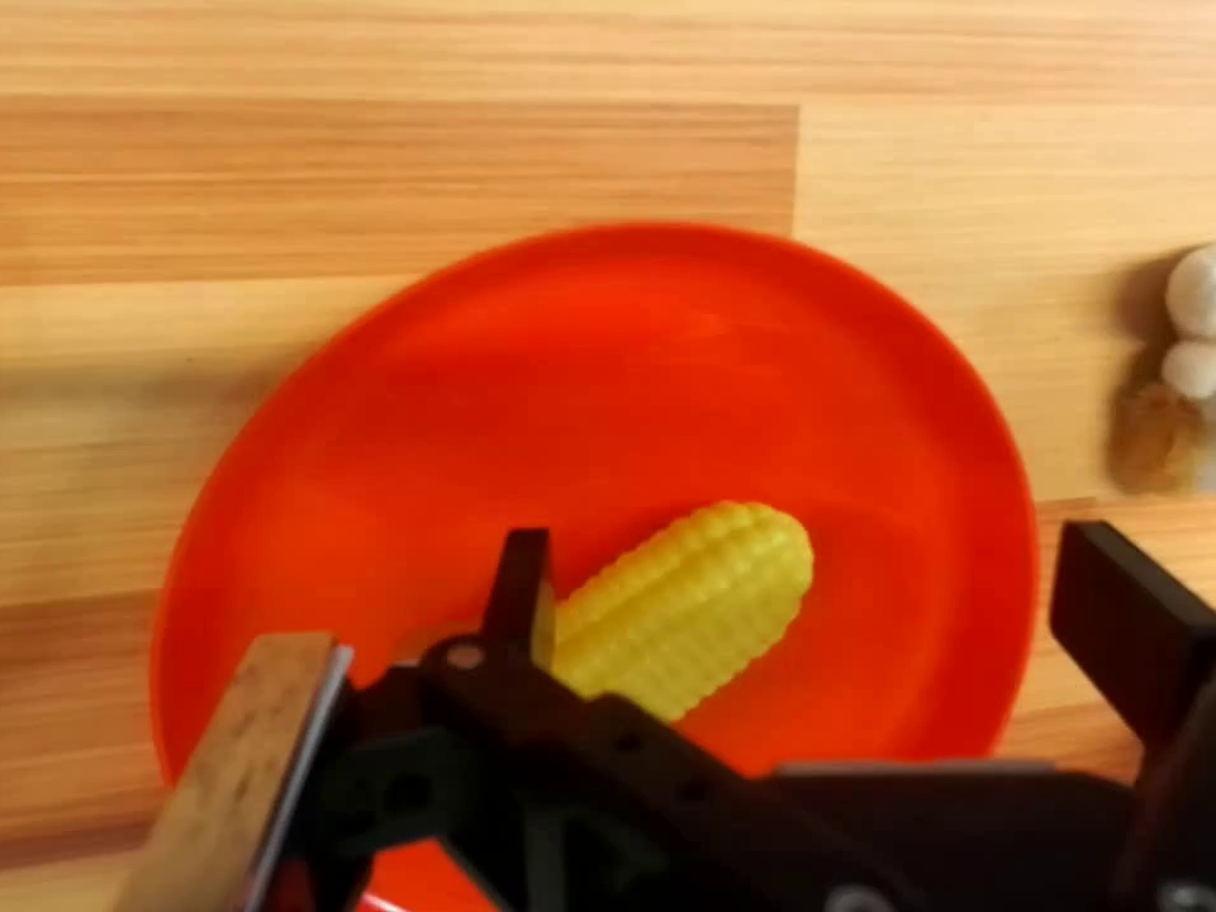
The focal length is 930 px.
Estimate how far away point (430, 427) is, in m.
0.19
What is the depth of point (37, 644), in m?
0.19
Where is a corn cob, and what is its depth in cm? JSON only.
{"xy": [684, 611], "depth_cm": 19.8}
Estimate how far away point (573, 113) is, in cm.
18.3
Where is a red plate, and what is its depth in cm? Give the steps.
Pixel: (601, 381)
Edge pixels: (193, 505), (1029, 493)
Span in pixels = sqrt((1029 - 193)^2 + (505 - 493)^2) = 836 px
Real span: about 17.9 cm
Distance from the camera = focal length * real span / span in pixels = 930 * 17.9 / 836 = 19.9 cm
